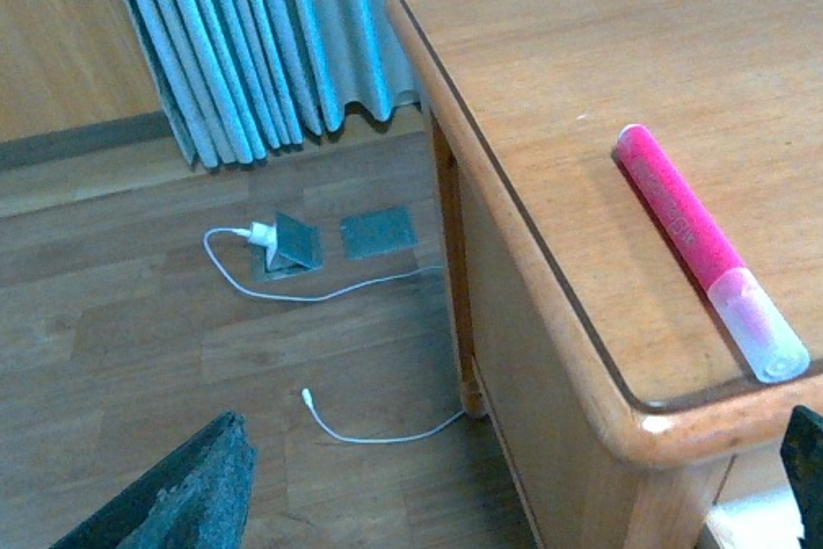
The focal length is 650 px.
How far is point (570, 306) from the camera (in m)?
0.230
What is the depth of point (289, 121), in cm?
123.8
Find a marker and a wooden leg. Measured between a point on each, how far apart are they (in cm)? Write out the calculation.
Marker: pixel (774, 350), depth ≈ 19.2 cm
Wooden leg: pixel (469, 391), depth ≈ 78.8 cm
Offset across the image ≈ 11.0 cm
Depth offset = 78.8 - 19.2 = 59.6 cm
Straight-line distance = √(offset across the image² + depth offset²) = √(11.0² + 59.6²) = 60.6 cm
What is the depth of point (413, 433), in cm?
81.9
